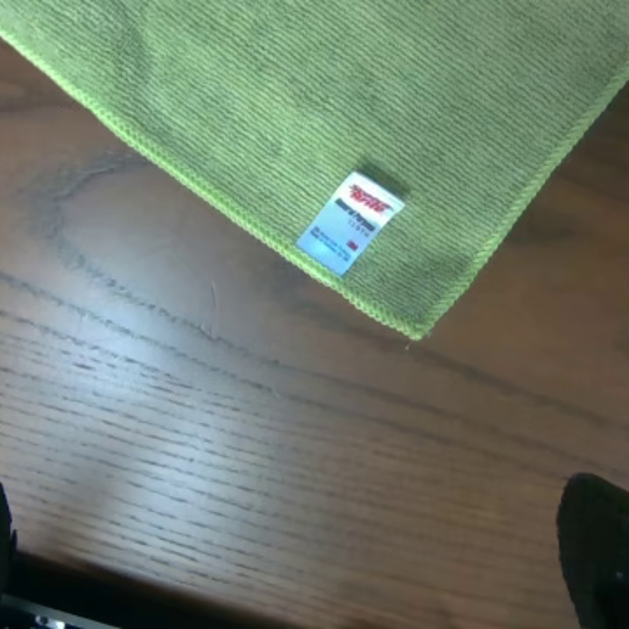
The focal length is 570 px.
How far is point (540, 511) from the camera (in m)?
0.230
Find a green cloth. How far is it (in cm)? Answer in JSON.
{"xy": [271, 95], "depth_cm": 19.9}
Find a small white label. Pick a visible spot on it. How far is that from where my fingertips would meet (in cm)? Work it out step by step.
Where the fingertips would meet: at (275, 520), depth ≈ 9.5 cm
Small white label: at (360, 208), depth ≈ 20.4 cm
Ahead = object depth - fingertip depth = 20.4 - 9.5 = 10.9 cm
Right of the fingertips ≈ 3.1 cm
Down from the fingertips ≈ -7.2 cm
Distance = √(ahead² + right² + down²) = √(10.9² + 3.1² + (-7.2)²) = 13.4 cm
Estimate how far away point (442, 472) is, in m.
0.231
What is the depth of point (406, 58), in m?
0.193
